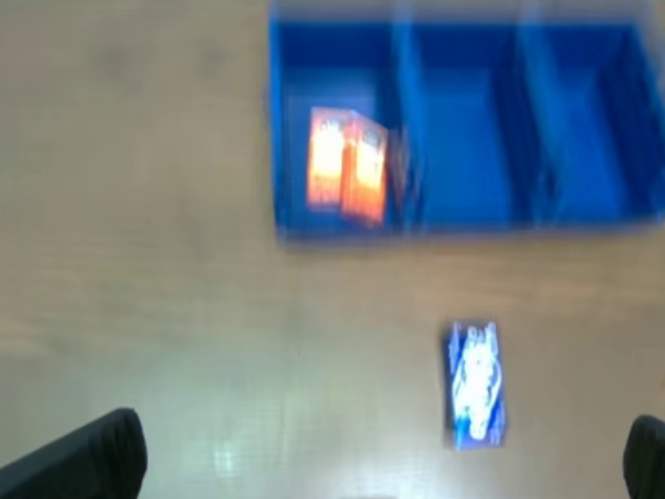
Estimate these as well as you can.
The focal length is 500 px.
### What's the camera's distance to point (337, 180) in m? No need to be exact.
0.38 metres

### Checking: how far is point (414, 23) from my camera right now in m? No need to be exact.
0.38 metres

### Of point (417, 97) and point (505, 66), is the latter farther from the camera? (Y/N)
Y

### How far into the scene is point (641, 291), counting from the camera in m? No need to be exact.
0.38 metres

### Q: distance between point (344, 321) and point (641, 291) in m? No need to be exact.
0.24 metres

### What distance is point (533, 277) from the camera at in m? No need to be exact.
0.38 metres

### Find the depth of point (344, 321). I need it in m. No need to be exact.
0.37 metres

